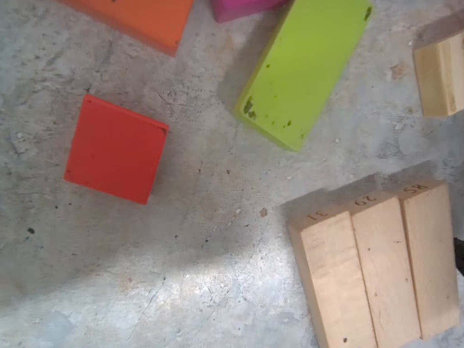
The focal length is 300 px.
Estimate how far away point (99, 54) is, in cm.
11.4
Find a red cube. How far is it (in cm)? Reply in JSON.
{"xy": [117, 145], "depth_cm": 10.8}
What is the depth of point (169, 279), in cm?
13.7
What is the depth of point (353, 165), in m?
0.145
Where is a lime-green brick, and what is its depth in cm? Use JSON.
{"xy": [323, 25], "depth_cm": 11.4}
